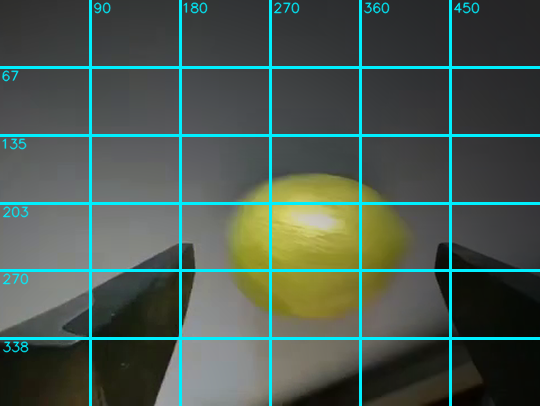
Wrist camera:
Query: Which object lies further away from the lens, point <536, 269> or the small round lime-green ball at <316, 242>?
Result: point <536, 269>
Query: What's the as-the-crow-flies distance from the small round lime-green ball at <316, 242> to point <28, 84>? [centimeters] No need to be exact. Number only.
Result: 10
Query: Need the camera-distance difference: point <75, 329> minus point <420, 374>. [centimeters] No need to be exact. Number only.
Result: -14
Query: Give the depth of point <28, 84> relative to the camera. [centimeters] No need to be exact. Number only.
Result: 12
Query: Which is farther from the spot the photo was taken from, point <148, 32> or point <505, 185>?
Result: point <505, 185>
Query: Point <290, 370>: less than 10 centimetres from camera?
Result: No
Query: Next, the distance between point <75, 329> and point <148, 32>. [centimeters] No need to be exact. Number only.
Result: 8
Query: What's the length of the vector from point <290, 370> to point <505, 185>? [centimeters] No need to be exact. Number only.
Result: 16
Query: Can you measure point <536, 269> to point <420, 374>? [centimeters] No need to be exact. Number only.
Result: 9
